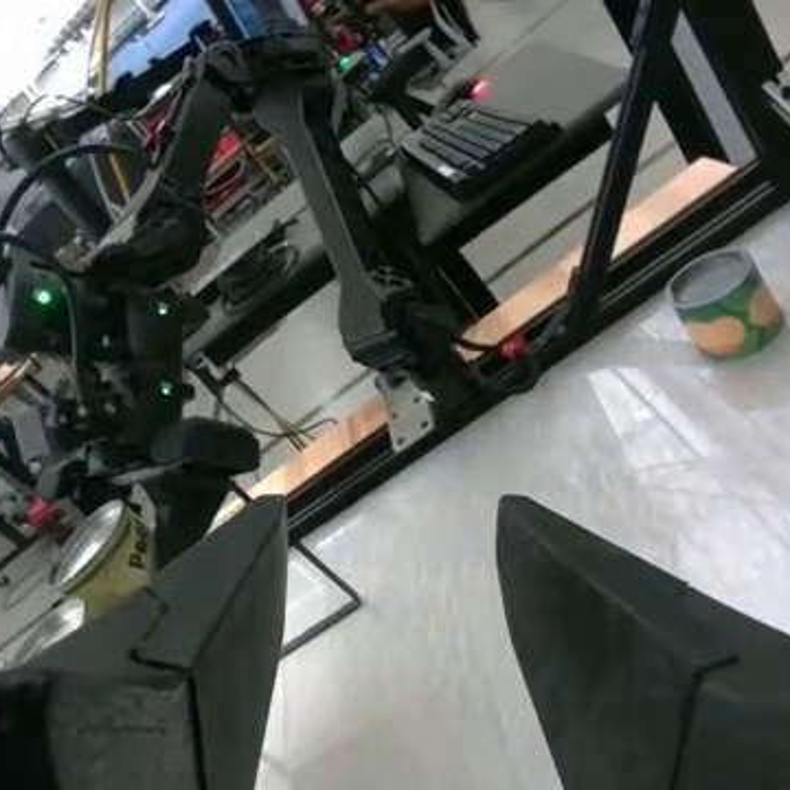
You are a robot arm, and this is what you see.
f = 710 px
the small can at pixel [99, 569] side-to-side offset from the jaws: 14.4 cm left
approach-axis distance from the jaw tips to the small can at pixel [99, 569]: 25.7 cm
Tool tip up/down in camera frame to the small can at pixel [99, 569]: down
